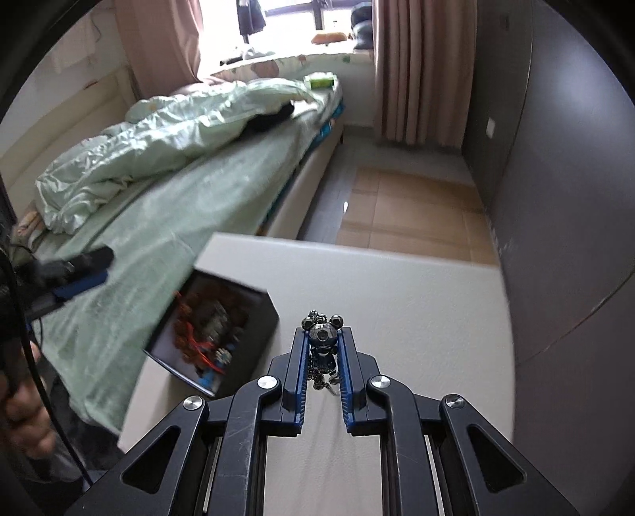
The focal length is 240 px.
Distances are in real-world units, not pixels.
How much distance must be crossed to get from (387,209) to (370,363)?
1019 mm

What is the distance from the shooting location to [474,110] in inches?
38.45

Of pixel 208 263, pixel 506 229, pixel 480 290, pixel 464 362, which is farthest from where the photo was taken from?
pixel 506 229

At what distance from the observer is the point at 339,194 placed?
43.93 inches

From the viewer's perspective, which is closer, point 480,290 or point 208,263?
point 480,290

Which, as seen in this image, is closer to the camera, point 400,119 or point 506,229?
point 506,229

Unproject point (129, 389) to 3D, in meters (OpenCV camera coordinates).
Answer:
(-0.251, 0.152, 0.221)

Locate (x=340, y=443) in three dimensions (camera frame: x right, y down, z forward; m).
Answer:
(0.019, 0.157, 0.187)

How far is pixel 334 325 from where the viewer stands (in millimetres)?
119

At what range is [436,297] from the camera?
0.871 ft

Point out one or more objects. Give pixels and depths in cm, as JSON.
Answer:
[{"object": "pale table", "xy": [397, 294], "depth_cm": 27.6}, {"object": "dark metal bear pendant", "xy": [324, 337], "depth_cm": 11.1}]

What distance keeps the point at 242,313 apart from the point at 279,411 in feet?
0.612

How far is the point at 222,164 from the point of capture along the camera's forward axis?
530 millimetres

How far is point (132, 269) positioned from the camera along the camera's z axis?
0.339m

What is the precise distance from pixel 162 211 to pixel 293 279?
36.5 centimetres

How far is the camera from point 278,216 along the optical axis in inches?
25.59

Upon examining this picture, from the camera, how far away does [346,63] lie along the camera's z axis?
1082mm

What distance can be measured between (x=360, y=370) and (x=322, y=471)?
0.169 metres
